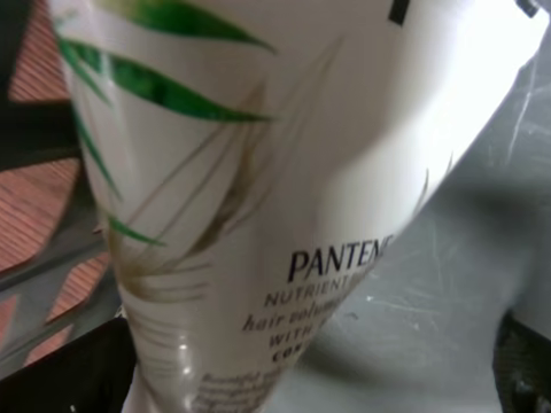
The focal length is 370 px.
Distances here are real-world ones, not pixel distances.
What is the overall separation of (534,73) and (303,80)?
0.192 ft

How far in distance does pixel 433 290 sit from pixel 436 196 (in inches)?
1.03

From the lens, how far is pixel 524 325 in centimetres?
8.1

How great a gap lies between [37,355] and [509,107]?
13.2 cm

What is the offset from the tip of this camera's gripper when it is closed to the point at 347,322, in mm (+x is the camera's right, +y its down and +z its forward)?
(12, 0, 11)

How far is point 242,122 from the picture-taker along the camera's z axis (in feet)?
0.112

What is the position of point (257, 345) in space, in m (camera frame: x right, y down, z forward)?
(-0.002, 0.017, 0.047)

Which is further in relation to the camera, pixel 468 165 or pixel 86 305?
pixel 86 305

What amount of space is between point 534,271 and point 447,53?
2.49 inches

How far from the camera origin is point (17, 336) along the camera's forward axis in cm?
8.8

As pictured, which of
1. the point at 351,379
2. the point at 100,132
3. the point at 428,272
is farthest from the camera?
the point at 351,379

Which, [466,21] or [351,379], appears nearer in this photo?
[466,21]

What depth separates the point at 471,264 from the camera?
3.41 inches

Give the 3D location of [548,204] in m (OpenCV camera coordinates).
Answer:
(0.059, 0.000, 0.076)

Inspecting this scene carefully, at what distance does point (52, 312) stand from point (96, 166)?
0.236 ft

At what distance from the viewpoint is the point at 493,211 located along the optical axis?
0.080 m

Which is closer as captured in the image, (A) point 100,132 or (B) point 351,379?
(A) point 100,132

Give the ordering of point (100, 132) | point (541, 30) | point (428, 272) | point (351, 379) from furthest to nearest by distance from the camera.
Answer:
point (351, 379) → point (428, 272) → point (541, 30) → point (100, 132)

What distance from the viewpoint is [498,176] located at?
0.252ft

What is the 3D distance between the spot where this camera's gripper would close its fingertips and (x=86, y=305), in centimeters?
5.9

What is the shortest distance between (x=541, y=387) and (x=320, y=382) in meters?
0.068

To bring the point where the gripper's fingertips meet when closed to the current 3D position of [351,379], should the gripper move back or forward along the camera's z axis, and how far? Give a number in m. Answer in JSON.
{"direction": "forward", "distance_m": 0.019}

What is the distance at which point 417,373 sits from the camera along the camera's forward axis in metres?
0.105

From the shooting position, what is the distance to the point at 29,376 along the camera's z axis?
68mm

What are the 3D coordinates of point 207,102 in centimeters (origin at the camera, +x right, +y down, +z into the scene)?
(-0.6, -0.9, 3.2)

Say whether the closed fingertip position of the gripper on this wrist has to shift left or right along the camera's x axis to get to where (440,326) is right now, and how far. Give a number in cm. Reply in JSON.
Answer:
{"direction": "right", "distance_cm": 3.6}

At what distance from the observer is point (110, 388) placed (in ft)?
0.289
